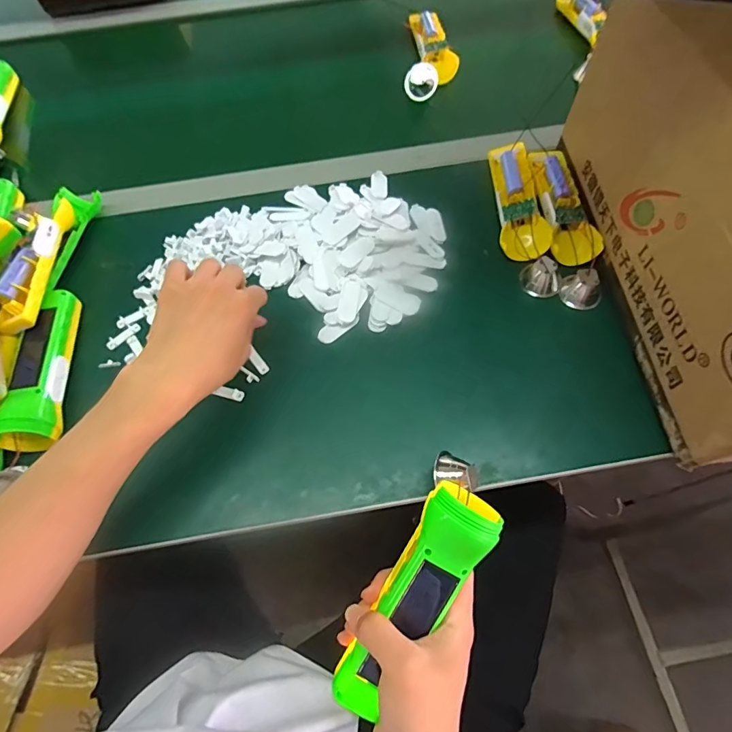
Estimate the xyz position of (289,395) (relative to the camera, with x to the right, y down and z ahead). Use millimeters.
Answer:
(-77, 30, 435)

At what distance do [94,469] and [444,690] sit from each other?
0.270m

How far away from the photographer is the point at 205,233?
510 millimetres

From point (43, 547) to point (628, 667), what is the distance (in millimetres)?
1125

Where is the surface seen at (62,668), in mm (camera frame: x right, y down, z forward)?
(-544, 541, 777)

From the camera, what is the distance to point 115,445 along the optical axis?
0.992 feet

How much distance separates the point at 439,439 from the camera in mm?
415

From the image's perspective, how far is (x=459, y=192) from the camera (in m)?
0.543

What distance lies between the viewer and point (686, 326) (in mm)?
356

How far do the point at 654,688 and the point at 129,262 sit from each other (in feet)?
4.012

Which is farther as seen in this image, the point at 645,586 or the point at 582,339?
the point at 645,586

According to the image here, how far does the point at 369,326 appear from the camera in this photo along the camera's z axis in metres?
0.459

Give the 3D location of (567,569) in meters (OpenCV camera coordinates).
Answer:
(0.483, 0.488, 1.039)

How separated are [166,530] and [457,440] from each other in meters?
0.275

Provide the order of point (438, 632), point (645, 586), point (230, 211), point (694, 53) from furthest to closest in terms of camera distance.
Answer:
point (645, 586)
point (230, 211)
point (694, 53)
point (438, 632)

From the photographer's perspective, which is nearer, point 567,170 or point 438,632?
point 438,632

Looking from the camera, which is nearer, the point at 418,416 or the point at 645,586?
the point at 418,416

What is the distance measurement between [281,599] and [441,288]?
0.449m

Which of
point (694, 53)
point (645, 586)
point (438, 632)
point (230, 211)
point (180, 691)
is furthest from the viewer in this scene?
point (645, 586)

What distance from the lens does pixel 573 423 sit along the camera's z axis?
40.9 cm

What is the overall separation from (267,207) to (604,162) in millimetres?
378

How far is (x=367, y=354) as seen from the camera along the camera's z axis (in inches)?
17.81

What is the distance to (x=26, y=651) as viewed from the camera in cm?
77.0
